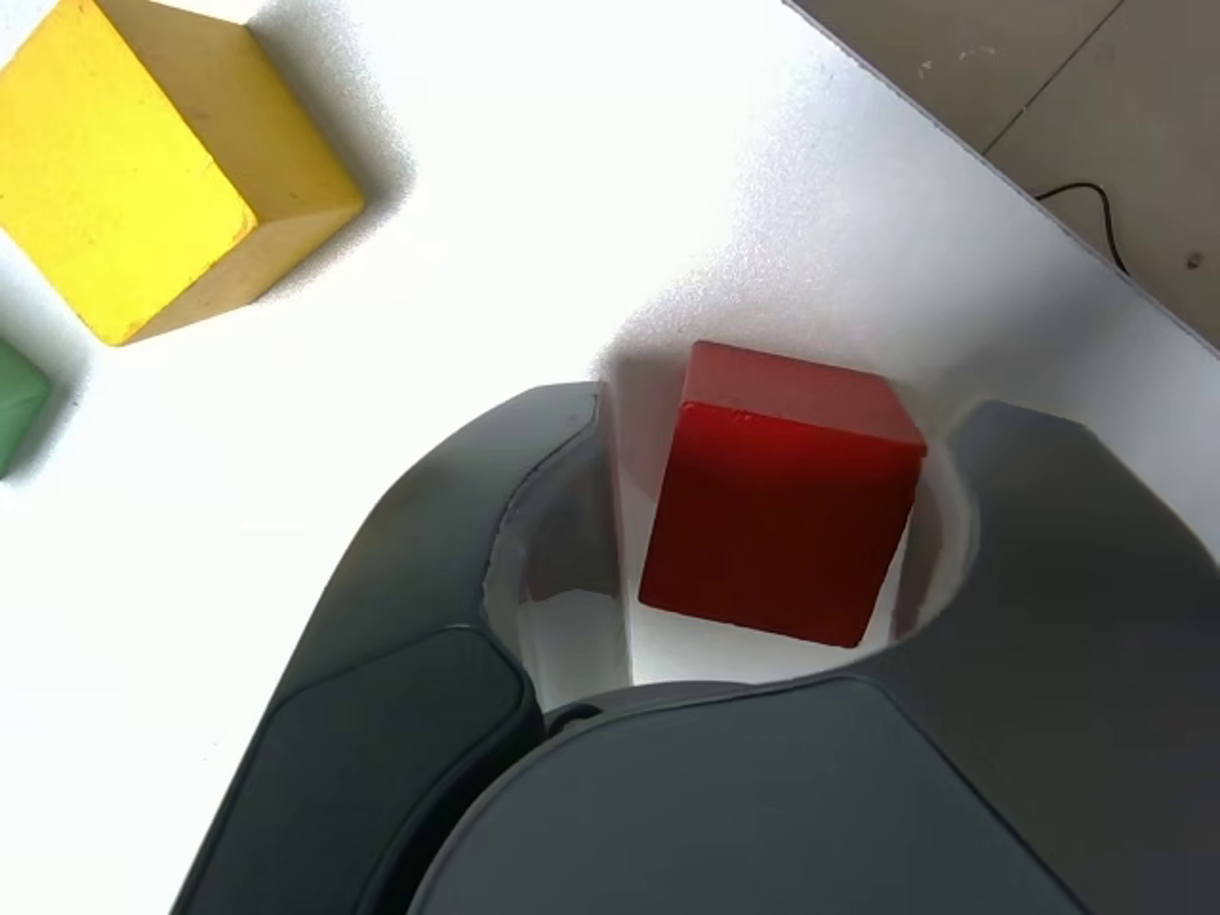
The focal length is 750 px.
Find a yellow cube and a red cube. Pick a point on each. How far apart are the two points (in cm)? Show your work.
Yellow cube: at (162, 164), depth ≈ 11.5 cm
Red cube: at (786, 500), depth ≈ 12.1 cm
Offset in the image plane ≈ 11.1 cm
Depth offset = 12.1 - 11.5 = 0.6 cm
Distance = √(offset in the image plane² + depth offset²) = √(11.1² + 0.6²) = 11.1 cm
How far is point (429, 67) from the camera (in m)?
0.14
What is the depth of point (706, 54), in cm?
13.3
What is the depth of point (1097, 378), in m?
0.14
